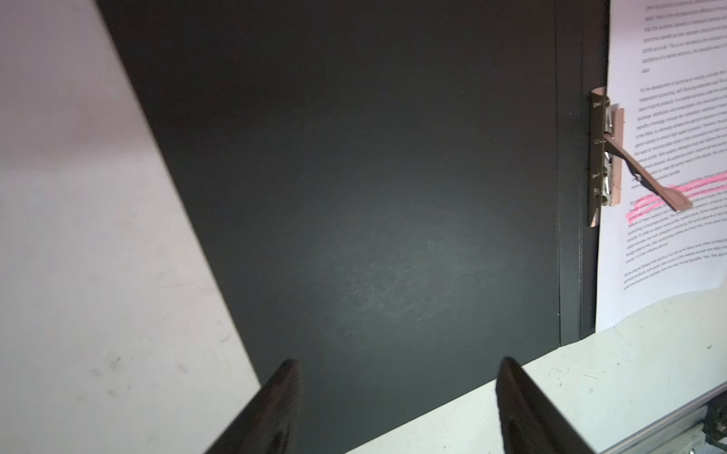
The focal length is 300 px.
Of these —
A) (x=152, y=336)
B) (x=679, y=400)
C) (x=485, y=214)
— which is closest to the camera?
(x=152, y=336)

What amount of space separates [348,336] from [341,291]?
3.3 centimetres

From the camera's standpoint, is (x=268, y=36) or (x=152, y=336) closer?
(x=268, y=36)

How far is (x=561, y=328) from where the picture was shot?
25.9 cm

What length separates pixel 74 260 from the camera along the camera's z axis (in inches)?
6.47

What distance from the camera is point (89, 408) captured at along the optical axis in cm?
18.9

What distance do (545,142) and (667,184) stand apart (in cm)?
14.5

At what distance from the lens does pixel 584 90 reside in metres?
0.19

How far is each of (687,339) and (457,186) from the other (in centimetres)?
36.0

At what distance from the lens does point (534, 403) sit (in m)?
0.07

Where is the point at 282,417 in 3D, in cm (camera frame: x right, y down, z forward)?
(-2.1, 4.6, 8.5)

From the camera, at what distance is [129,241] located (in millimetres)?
167

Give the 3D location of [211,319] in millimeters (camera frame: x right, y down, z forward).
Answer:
(-85, 49, 188)

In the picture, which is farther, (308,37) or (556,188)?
(556,188)

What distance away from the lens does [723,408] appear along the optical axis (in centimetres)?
36.6

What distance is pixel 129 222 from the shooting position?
16.4cm

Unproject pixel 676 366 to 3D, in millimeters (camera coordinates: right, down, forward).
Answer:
(364, 152, 327)

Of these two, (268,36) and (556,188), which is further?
(556,188)

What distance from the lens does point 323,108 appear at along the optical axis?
0.540 feet

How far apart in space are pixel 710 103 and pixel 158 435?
1.539 ft

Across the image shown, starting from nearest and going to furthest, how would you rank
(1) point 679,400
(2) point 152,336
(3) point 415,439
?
(2) point 152,336, (3) point 415,439, (1) point 679,400

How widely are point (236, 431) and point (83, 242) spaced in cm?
14.5

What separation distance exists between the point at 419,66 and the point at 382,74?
23 millimetres
